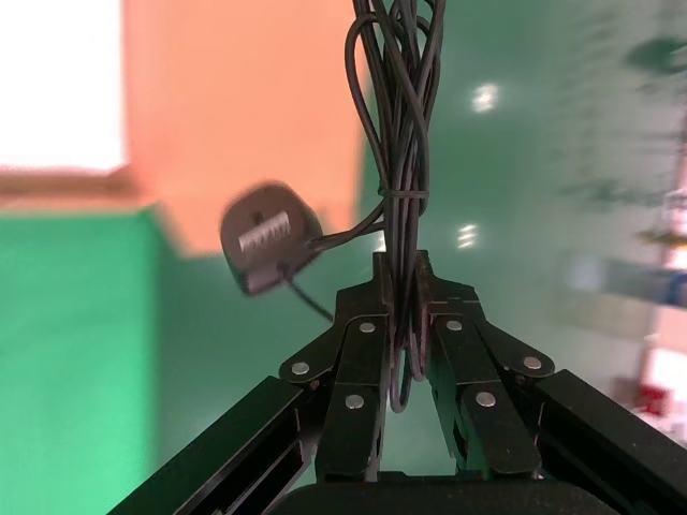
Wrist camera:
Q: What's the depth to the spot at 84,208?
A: 34.7 centimetres
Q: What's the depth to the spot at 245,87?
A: 41.8 centimetres
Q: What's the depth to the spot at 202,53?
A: 39.4 centimetres
